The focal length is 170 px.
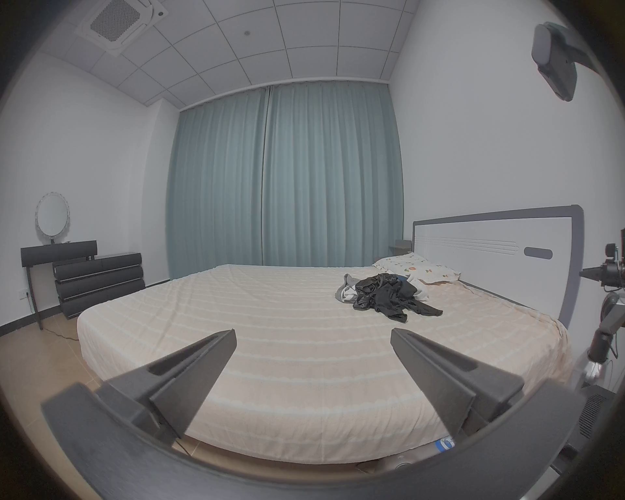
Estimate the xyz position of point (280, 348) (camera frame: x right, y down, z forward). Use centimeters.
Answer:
(-9.0, 28.8, 44.6)

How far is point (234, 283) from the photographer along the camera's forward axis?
105.1cm

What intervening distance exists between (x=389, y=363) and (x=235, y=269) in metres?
1.457

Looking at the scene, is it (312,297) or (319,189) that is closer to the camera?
(312,297)

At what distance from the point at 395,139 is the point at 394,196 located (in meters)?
0.771

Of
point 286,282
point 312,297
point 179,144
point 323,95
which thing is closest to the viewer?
point 312,297

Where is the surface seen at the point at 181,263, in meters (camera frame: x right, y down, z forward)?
(-1.963, 0.205, 2.161)

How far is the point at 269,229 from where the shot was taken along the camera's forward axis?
200.1 centimetres

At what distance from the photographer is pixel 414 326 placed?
522 millimetres

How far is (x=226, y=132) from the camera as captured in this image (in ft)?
6.294

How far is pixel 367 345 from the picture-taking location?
44.7 centimetres

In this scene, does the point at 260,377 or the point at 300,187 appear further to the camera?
the point at 300,187

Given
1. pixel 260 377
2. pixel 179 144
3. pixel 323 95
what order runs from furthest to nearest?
pixel 179 144, pixel 323 95, pixel 260 377

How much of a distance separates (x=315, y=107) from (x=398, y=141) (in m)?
1.160

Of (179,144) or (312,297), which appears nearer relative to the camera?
(312,297)

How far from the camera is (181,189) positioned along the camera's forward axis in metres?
2.050

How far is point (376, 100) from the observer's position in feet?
5.679

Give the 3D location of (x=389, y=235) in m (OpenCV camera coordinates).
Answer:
(0.941, -0.173, 1.920)

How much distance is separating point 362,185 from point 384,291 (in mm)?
1504

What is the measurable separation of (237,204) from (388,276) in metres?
1.924

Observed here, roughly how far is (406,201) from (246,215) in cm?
193.4

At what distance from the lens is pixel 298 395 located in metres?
0.284

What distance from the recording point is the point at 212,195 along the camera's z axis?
201.8cm
